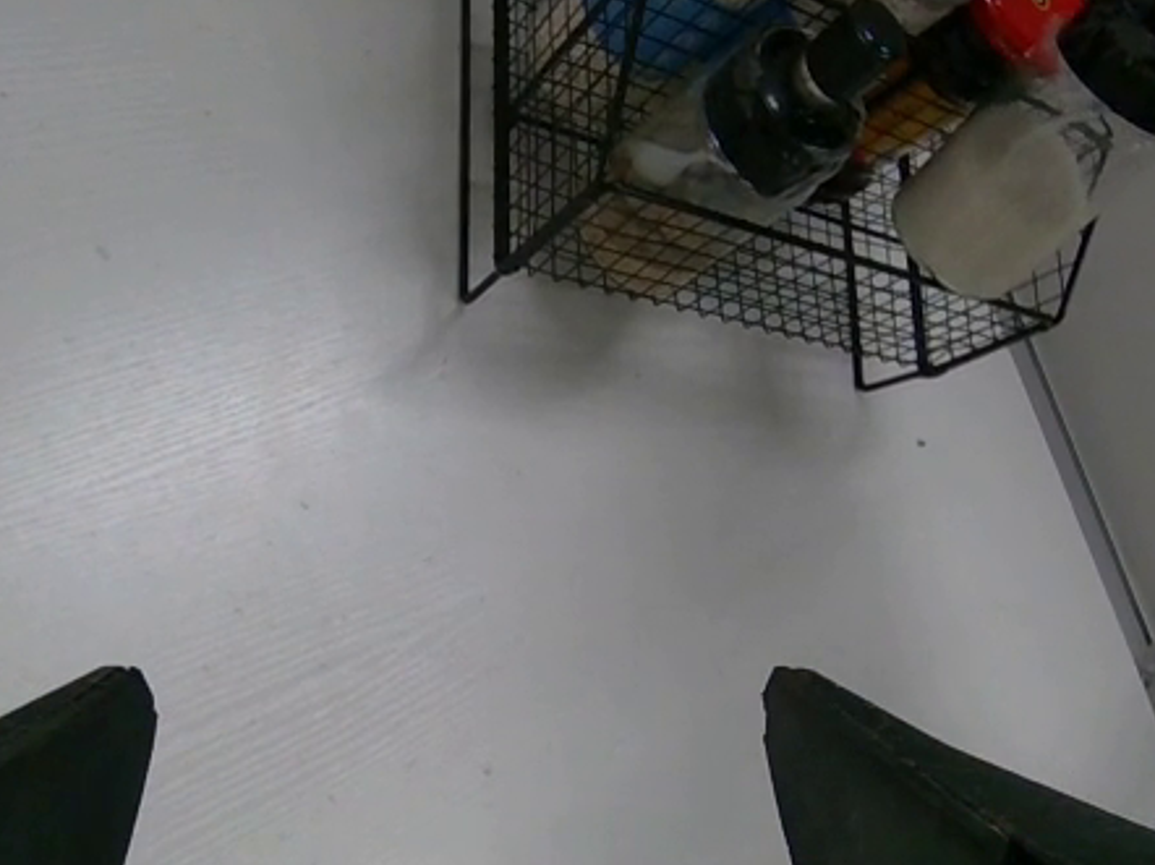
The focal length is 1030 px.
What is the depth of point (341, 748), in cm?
39.5
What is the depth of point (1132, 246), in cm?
62.5
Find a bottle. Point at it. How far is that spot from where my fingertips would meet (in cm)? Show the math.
Where the fingertips would meet: at (455, 688), depth ~ 14.9 cm
Bottle: at (764, 129), depth ~ 35.8 cm
Ahead = object depth - fingertip depth = 35.8 - 14.9 = 20.9 cm
Right of the fingertips ~ 10.0 cm
Down from the fingertips ~ -17.4 cm
Total distance = sqrt(ahead**2 + right**2 + down**2) = sqrt(20.9**2 + 10.0**2 + (-17.4)**2) = 29.0 cm
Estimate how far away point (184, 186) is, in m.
0.402
